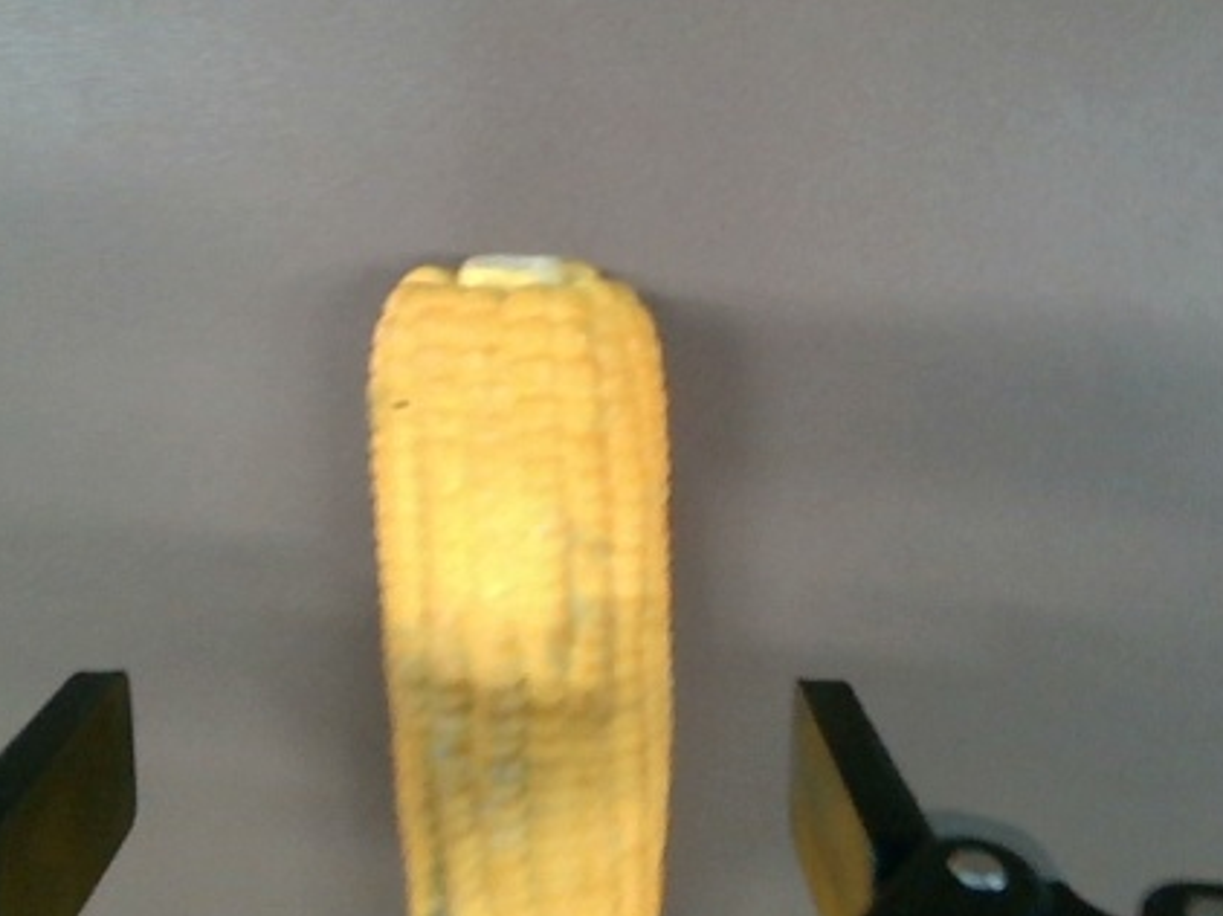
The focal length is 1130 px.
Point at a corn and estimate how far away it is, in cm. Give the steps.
Location: (517, 366)
Opposite edges: (382, 625), (666, 619)
Size in pixels = sqrt((666 - 382)**2 + (625 - 619)**2) = 284 px
Actual size ~ 4.7 cm
Depth = focal length * actual size / size in pixels = 1130 * 4.7 / 284 = 18.7 cm
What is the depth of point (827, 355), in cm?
21.5
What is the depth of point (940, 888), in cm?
10.2
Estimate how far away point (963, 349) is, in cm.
21.3
